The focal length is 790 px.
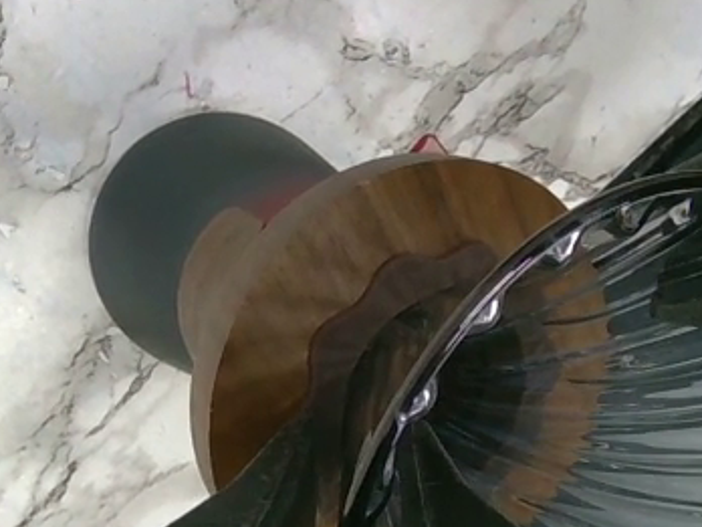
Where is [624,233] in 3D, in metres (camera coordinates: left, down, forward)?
(-0.044, -0.005, 0.126)

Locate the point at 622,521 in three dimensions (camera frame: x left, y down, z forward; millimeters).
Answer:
(-60, 57, 166)

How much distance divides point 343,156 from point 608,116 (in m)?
0.14

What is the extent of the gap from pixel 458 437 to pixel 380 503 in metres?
0.05

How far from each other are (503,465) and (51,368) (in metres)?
0.17

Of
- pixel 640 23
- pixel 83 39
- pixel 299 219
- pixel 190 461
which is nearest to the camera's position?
pixel 299 219

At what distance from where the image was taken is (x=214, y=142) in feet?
0.86

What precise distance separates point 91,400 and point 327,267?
16.7 cm

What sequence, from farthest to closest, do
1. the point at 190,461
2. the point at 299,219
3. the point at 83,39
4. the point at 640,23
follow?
1. the point at 640,23
2. the point at 190,461
3. the point at 83,39
4. the point at 299,219

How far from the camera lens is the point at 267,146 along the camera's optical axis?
267 millimetres

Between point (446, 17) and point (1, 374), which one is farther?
point (446, 17)

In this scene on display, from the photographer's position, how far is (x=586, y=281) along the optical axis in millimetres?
141

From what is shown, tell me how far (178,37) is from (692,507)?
209 mm

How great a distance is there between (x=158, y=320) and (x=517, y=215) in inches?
4.97

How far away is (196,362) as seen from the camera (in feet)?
0.53

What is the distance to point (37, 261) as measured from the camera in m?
0.26

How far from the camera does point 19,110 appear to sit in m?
0.25

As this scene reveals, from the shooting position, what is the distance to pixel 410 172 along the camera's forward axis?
0.15 metres

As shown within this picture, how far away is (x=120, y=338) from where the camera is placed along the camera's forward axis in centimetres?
28.1

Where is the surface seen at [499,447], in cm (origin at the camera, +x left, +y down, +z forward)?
(-3.2, 3.9, 16.5)

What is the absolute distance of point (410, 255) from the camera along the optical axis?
15.3 cm

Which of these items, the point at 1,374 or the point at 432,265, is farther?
the point at 1,374

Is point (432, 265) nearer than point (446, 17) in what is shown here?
Yes
